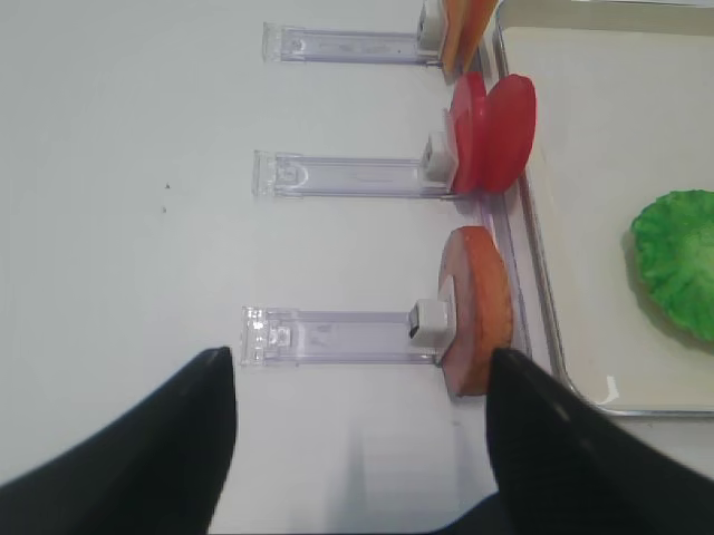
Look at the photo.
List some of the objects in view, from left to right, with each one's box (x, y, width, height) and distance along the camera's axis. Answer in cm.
clear plastic rail: [240, 308, 195, 58]; 35.1 cm
clear plastic rail: [253, 152, 200, 46]; 41.0 cm
clear plastic rail: [263, 23, 177, 42]; 47.4 cm
brown toy patty: [440, 226, 73, 170]; 26.8 cm
red toy tomato slice: [450, 72, 36, 123]; 35.6 cm
orange toy slice: [457, 0, 41, 71]; 42.3 cm
red toy tomato slice: [477, 75, 60, 118]; 35.6 cm
white tray: [496, 0, 218, 416]; 46.7 cm
green toy lettuce: [631, 191, 83, 151]; 38.2 cm

